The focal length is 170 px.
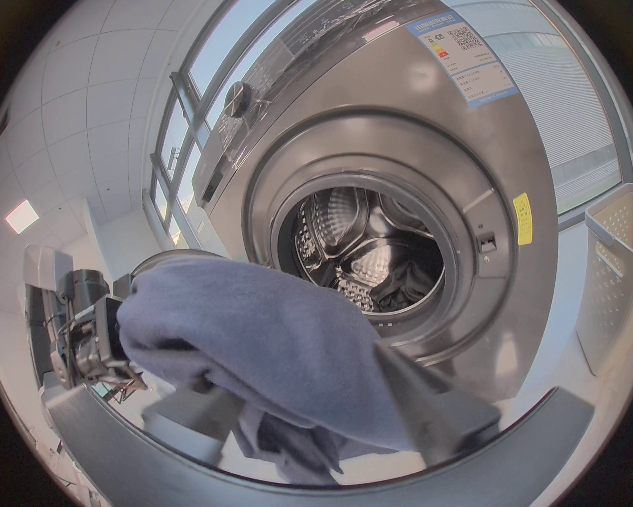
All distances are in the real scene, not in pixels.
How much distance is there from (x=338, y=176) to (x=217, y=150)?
0.822ft

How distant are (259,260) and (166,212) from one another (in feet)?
10.311

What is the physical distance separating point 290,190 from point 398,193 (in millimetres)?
148

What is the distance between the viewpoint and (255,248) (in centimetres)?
35.8

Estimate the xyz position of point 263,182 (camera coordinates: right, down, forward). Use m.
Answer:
(-0.090, -0.117, 0.263)

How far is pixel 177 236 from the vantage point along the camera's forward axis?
235.8 cm

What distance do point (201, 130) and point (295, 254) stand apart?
1.709 metres

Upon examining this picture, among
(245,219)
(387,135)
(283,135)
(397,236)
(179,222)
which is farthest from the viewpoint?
(179,222)

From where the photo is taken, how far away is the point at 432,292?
0.890ft

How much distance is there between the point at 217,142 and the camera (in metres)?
0.261

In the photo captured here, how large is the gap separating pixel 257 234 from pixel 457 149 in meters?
0.341

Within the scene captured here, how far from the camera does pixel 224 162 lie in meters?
0.272

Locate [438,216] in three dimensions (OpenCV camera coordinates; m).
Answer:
(0.132, -0.040, 0.162)

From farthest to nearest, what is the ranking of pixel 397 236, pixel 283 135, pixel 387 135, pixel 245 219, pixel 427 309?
pixel 397 236 > pixel 245 219 > pixel 427 309 > pixel 283 135 > pixel 387 135

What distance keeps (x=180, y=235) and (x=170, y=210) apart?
42.5cm

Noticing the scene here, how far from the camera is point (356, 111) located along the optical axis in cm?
15.1

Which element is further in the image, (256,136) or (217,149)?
(217,149)

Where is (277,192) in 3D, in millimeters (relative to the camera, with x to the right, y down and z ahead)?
(-65, -98, 263)

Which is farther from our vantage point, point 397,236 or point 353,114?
point 397,236

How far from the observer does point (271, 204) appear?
0.925 feet

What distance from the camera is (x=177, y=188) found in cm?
186.9

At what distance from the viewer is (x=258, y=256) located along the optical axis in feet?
1.212

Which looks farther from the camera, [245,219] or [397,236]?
[397,236]
